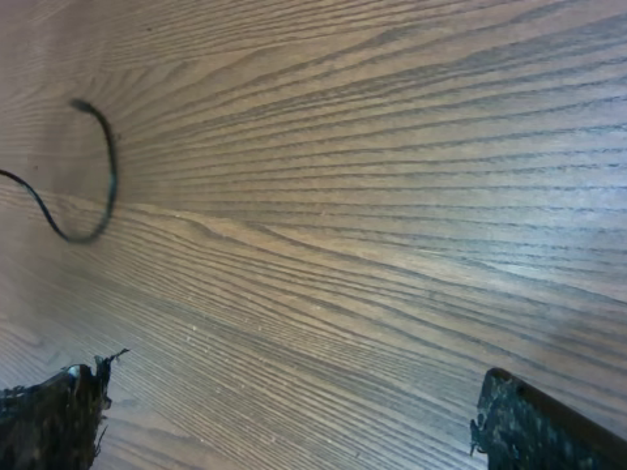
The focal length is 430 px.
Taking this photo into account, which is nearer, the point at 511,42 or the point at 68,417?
the point at 68,417

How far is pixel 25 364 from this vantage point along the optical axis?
472 mm

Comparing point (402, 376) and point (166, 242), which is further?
point (166, 242)

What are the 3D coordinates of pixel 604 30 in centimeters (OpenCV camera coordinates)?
(12.2, -8.6, 18.1)

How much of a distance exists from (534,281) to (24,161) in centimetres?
55.8

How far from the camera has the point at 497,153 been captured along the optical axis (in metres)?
0.202

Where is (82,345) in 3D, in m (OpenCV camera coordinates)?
(-0.225, 0.108, 0.403)

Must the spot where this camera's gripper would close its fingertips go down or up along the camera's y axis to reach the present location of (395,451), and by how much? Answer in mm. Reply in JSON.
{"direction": "down", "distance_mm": 79}

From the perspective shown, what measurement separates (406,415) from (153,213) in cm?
24.8

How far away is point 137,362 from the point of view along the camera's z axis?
1.151ft

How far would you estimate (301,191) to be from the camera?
264 mm

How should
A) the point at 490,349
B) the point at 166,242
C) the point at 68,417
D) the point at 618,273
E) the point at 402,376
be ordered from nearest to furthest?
the point at 68,417, the point at 618,273, the point at 490,349, the point at 402,376, the point at 166,242

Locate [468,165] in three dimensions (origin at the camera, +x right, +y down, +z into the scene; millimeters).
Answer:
(75, -34, 209)

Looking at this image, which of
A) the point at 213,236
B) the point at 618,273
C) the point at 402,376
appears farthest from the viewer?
the point at 213,236

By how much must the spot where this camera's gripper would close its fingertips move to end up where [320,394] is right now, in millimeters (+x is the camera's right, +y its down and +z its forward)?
(8, 60, 155)

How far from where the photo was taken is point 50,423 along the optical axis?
7.2 cm

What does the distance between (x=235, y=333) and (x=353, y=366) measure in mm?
91

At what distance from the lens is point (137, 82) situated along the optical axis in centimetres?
37.0

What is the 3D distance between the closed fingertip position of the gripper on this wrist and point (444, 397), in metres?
0.142

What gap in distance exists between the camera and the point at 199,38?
1.070 feet

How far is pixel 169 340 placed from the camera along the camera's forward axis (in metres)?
0.329

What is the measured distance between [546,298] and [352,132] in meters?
0.131

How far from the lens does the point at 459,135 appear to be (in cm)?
21.2

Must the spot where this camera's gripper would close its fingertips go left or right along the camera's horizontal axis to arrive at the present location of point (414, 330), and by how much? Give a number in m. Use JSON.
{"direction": "right", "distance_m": 0.056}

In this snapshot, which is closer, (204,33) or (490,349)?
(490,349)

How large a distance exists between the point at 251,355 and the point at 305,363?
44 mm

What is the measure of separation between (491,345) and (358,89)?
15.3 cm
